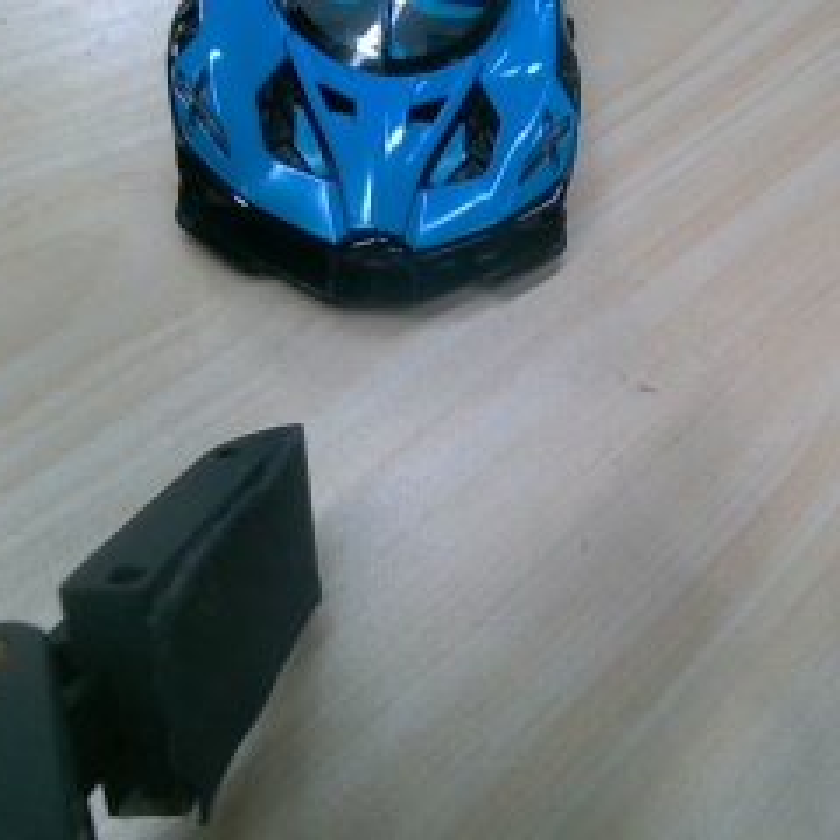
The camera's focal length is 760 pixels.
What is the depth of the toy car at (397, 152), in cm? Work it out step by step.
Real size ≈ 6.4 cm
Edges: (176, 152), (575, 152)
Size in the image = 575 - 176 = 399 px
Depth = focal length · real size / size in the image = 760 · 6.4 / 399 = 12.2 cm
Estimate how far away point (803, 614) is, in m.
0.123
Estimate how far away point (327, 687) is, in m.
0.105
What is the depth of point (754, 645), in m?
0.119
